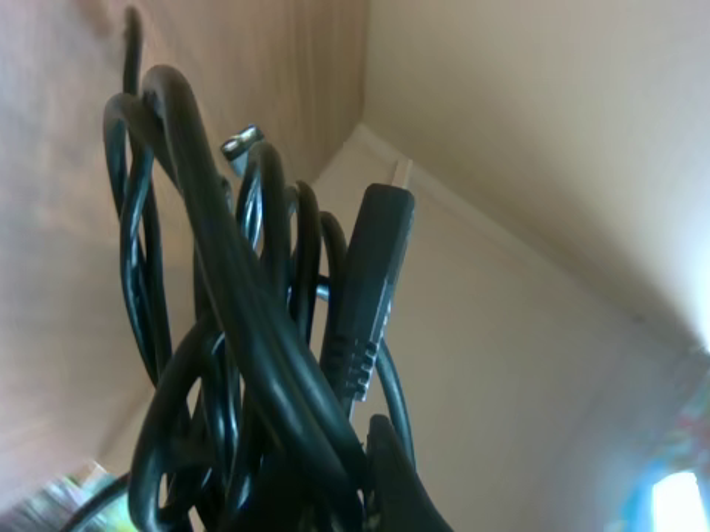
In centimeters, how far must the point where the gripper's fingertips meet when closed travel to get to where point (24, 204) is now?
29.9

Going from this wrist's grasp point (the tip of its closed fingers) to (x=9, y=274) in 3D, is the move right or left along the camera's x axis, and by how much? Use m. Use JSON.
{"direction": "left", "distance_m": 0.238}

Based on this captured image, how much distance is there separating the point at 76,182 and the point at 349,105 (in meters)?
0.524

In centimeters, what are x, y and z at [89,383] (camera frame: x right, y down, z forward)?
(-32.7, 14.5, 57.9)

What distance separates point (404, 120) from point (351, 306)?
28.21 inches

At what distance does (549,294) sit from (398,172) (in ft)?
1.169

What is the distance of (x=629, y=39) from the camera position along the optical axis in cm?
38.7

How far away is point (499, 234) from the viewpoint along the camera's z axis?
0.889 metres

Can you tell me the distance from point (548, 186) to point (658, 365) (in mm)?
451

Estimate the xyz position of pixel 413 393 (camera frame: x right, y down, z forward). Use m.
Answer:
(0.104, 0.230, 0.863)

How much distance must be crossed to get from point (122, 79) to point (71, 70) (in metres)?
0.038

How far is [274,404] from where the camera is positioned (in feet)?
0.231

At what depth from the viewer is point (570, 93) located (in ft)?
1.600

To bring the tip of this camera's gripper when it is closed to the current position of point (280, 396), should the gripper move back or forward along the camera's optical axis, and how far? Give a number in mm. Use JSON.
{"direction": "back", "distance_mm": 24}

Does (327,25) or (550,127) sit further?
(550,127)

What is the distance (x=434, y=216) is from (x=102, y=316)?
1.932ft

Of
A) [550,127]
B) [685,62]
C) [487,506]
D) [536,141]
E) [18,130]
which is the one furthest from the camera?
[487,506]

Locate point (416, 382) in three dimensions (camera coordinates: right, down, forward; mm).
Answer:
(110, 209, 865)

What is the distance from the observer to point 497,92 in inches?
22.20

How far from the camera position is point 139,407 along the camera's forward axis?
33.27 inches

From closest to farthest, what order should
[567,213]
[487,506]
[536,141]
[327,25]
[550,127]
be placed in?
[327,25], [550,127], [536,141], [567,213], [487,506]

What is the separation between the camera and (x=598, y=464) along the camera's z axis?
860 mm

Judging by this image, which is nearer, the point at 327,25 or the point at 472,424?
the point at 327,25

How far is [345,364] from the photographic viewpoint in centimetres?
10.0

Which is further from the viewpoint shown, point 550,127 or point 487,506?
point 487,506

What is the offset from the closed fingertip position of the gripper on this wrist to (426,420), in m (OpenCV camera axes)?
(0.131, 0.243, 0.765)

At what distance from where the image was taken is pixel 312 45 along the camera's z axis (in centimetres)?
51.3
